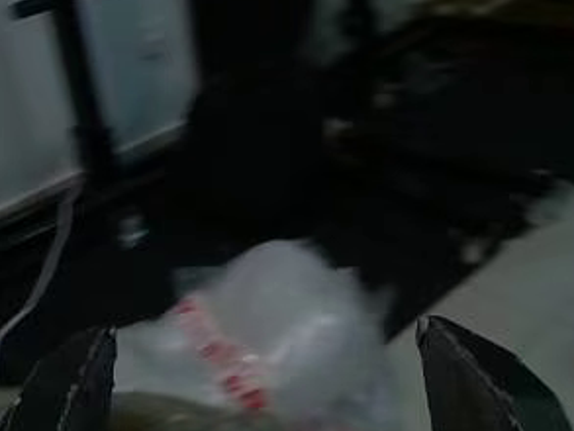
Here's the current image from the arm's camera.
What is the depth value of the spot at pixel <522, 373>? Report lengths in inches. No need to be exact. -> ~4 inches.
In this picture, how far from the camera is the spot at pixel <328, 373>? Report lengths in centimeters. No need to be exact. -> ~111 centimeters.
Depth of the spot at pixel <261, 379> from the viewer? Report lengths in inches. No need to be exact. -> ~42 inches.
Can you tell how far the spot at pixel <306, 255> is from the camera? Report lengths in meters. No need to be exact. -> ~1.21 meters.
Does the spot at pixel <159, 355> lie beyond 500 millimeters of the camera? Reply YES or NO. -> YES.
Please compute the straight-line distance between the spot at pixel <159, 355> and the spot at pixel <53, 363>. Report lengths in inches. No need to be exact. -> ~41 inches.
